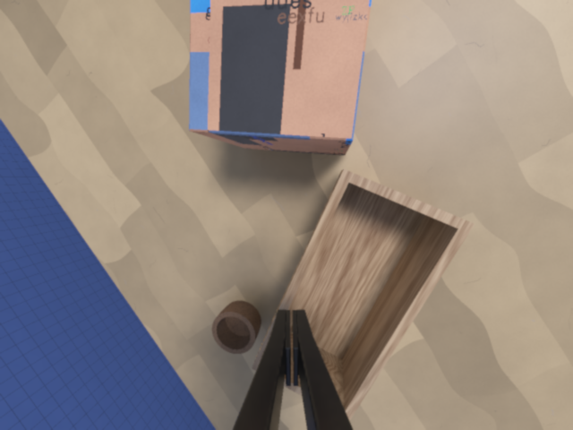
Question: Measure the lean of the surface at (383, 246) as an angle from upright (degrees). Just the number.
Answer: 90

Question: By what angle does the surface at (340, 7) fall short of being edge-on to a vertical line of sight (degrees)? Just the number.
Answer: 90

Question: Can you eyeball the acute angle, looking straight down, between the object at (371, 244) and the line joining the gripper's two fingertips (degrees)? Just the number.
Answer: 66

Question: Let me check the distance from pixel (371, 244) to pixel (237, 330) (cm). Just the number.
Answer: 13.9

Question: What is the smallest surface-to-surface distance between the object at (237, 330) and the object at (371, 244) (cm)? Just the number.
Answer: 0.7

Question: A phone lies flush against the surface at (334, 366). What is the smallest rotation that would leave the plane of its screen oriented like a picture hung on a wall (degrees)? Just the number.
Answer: 0

